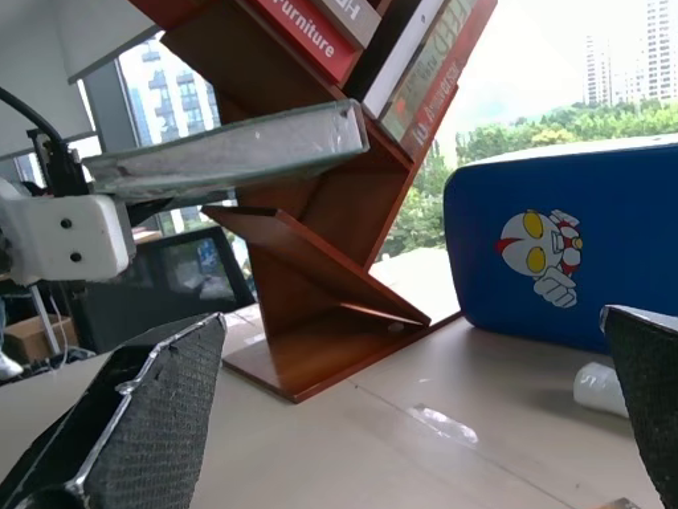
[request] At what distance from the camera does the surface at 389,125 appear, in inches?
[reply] Seen from the camera, the surface at 389,125 lies at a depth of 17.7 inches.
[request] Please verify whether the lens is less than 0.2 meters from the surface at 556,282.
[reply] no
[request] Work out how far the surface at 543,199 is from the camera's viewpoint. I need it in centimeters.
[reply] The z-distance from the camera to the surface at 543,199 is 40.3 centimeters.
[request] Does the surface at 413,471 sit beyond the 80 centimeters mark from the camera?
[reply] no
